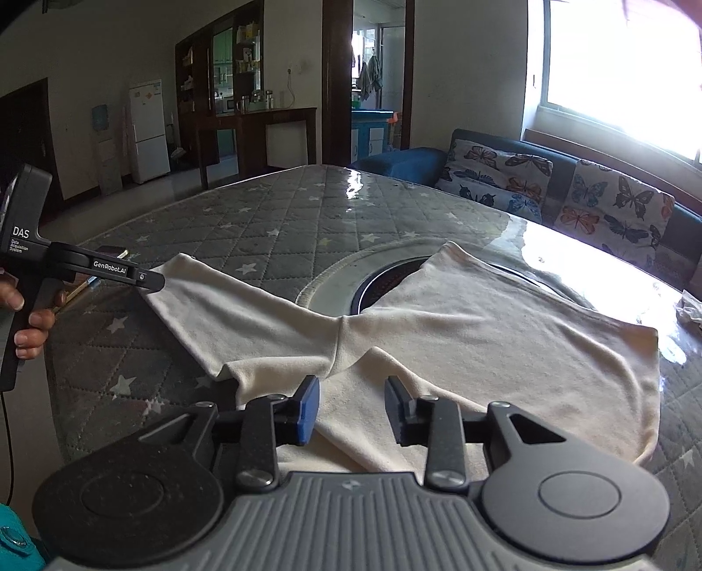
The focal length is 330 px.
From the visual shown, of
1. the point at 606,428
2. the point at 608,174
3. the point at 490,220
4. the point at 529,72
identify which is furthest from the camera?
the point at 529,72

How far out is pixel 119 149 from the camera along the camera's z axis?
3.24m

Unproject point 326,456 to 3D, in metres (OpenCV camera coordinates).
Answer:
(-0.013, 0.085, 0.169)

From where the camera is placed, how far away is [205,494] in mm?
48

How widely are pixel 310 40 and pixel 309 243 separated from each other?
9.109 ft

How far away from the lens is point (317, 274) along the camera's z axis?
346 mm

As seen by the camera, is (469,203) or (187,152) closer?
(469,203)

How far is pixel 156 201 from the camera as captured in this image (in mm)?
2909

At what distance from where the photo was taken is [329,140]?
8.390ft

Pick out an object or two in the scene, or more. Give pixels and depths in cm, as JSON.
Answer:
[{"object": "cream long-sleeved cotton shirt", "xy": [461, 325], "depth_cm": 27.6}, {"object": "white refrigerator", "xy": [149, 132], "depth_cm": 327.9}]

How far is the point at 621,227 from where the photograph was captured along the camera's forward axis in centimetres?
118.6

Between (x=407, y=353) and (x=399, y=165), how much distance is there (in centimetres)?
141.1

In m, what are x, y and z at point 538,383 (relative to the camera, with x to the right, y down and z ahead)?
(0.146, 0.062, 0.219)

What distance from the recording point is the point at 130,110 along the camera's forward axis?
2.93 meters

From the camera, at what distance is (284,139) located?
2.80 meters

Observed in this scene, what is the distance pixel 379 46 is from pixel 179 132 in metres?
3.15

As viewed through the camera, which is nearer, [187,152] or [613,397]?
[613,397]

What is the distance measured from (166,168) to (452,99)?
3841mm
